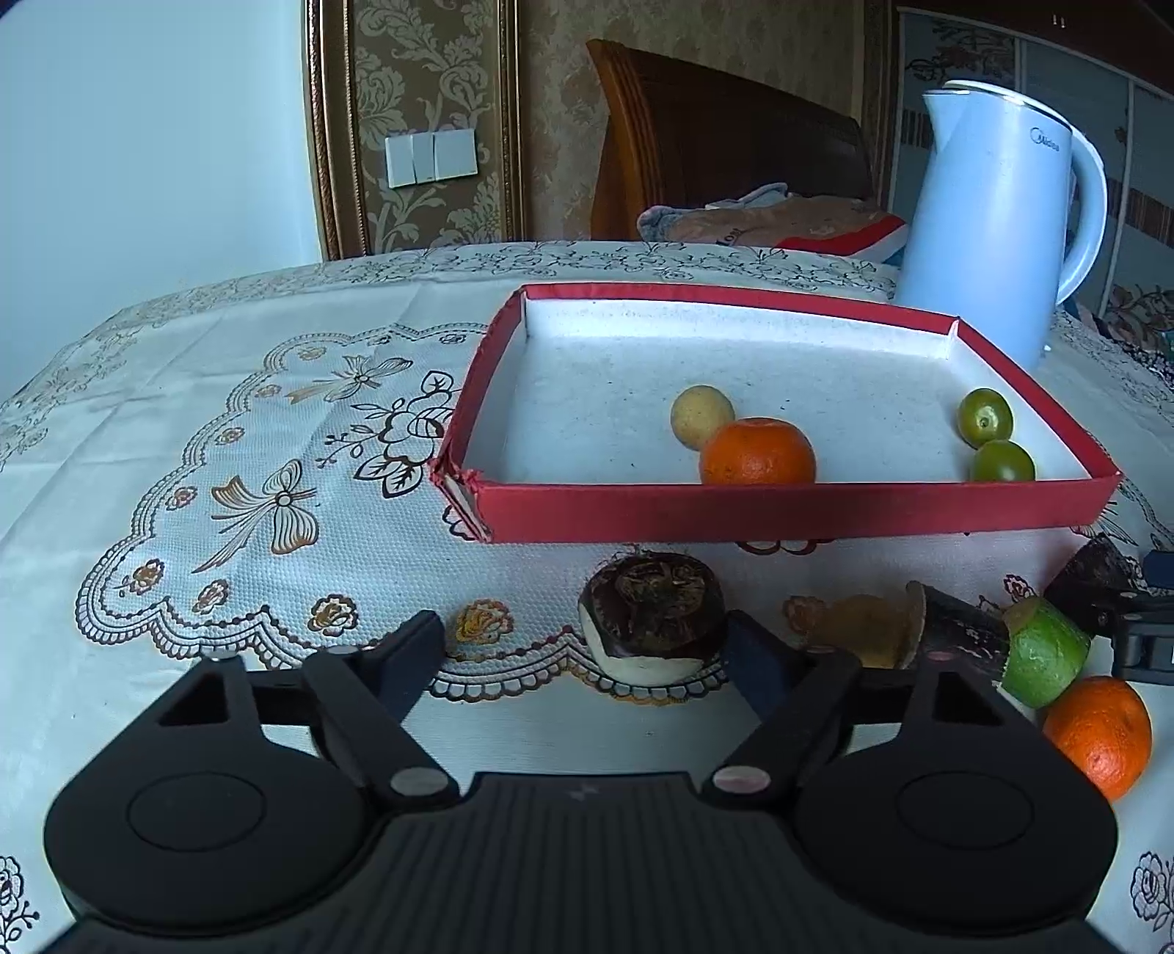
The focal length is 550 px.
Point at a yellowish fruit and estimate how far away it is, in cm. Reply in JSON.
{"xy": [700, 416], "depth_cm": 22.7}
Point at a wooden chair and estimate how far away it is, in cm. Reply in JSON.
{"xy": [720, 124], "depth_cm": 119.0}
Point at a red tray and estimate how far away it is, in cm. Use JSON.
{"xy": [793, 505], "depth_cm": 18.0}
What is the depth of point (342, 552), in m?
0.190
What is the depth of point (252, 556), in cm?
18.3
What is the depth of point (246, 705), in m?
0.070
